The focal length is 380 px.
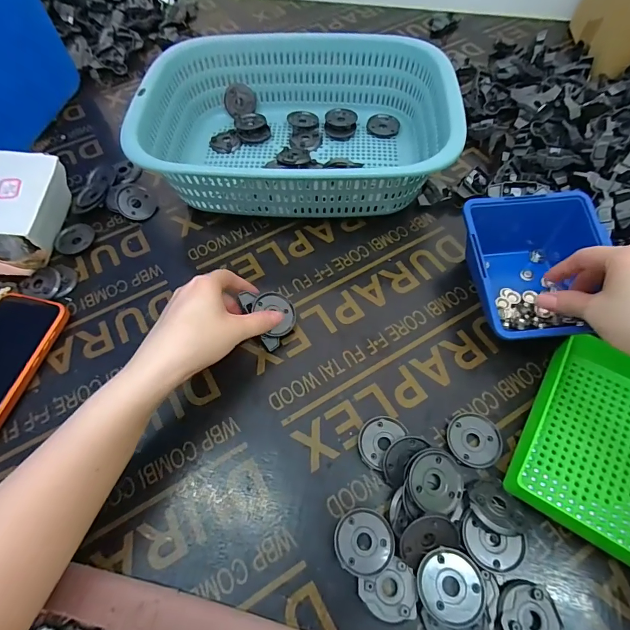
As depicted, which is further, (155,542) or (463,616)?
(155,542)

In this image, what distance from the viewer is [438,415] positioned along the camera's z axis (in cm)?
32.8

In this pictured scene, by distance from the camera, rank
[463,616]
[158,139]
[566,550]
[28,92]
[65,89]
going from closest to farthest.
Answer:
[463,616] → [566,550] → [158,139] → [28,92] → [65,89]

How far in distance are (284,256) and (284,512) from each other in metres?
0.252

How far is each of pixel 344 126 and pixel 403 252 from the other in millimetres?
207

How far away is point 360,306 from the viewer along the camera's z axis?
385mm

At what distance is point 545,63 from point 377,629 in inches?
27.82

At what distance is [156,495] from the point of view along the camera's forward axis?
0.303m

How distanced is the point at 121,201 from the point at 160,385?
292mm

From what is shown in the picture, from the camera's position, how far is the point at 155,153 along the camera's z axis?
42.1 centimetres

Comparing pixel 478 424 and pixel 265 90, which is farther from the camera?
pixel 265 90

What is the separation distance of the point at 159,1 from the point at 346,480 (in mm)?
819

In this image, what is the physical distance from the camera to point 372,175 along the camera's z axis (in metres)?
0.361

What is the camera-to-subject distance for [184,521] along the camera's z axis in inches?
11.50

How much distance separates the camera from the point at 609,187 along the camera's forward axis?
0.391 meters

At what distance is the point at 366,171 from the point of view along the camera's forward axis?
35.9cm

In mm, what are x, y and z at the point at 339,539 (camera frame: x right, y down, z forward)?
(18, 165, 278)

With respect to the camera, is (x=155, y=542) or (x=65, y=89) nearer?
(x=155, y=542)

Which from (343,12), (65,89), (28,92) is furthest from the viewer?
(343,12)

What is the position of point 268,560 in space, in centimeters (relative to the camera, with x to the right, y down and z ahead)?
(-3.4, 18.1, 27.8)

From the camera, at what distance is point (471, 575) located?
0.252 meters

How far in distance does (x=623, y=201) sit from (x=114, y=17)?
2.609ft

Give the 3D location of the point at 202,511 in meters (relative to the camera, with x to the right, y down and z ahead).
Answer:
(-0.088, 0.153, 0.295)
